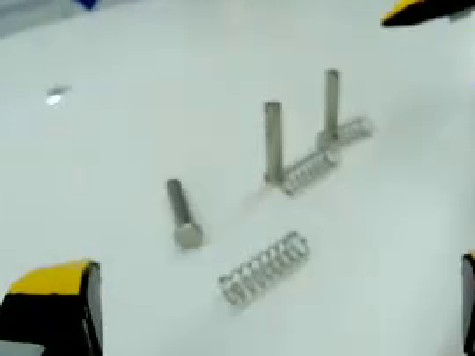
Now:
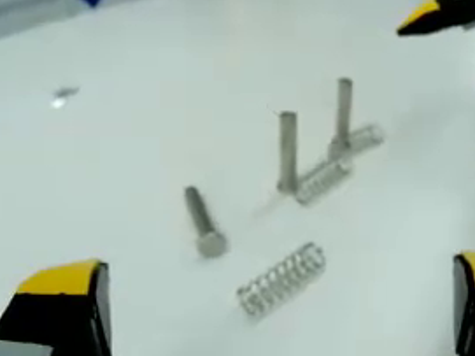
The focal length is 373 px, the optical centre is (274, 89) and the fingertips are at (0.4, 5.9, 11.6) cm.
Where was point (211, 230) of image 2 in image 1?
[188, 221]
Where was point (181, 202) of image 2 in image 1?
[163, 194]
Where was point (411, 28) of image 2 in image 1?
[396, 20]
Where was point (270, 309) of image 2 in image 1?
[253, 298]
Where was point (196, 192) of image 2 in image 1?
[178, 184]
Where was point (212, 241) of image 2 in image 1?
[189, 231]
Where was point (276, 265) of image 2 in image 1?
[258, 254]
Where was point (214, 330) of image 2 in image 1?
[199, 322]
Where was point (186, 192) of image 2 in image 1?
[168, 184]
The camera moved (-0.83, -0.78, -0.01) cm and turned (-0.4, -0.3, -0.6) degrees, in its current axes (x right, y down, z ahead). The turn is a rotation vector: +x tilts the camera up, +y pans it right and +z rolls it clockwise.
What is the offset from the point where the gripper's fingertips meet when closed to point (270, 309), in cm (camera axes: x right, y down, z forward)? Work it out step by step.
Same point in image 1: (253, 298)
Lens distortion: too large to triangulate
Depth ~ 16.5 cm
Right of the camera ~ -0.2 cm
Down from the camera ~ 11.1 cm
Offset = (right, down, depth) - fingertips = (-0.2, 11.1, 16.5) - (0.4, 5.9, 11.6) = (-0.6, 5.2, 4.9) cm
Is that point where the fingertips would close? no
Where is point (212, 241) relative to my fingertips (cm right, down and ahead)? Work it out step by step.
Same point in image 1: (189, 231)
Lens distortion: too large to triangulate
Depth ~ 19.7 cm
Right of the camera ~ -3.5 cm
Down from the camera ~ 8.6 cm
Offset = (right, down, depth) - fingertips = (-3.5, 8.6, 19.7) - (0.4, 5.9, 11.6) = (-3.9, 2.7, 8.1) cm
Is that point where the fingertips would close? no
